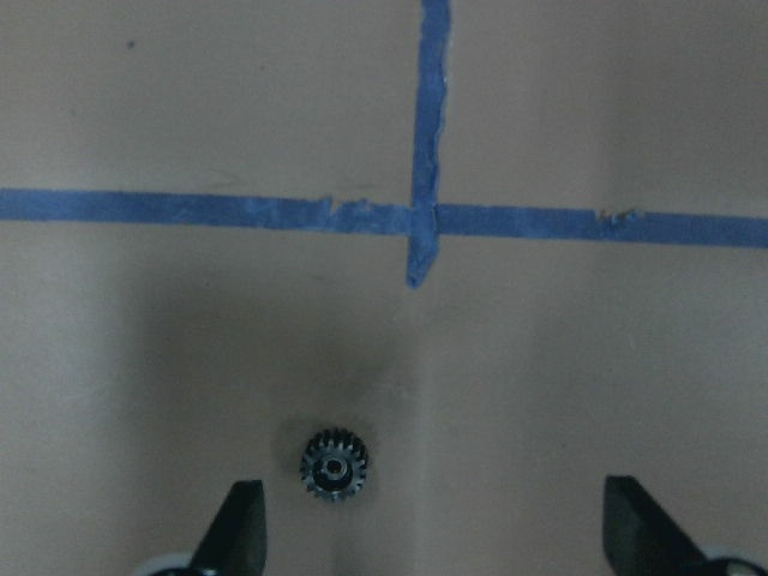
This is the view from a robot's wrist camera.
Seen from the camera, the gear lies at a depth of 182mm.
A gripper closing on the gear needs an opening of about 22mm.
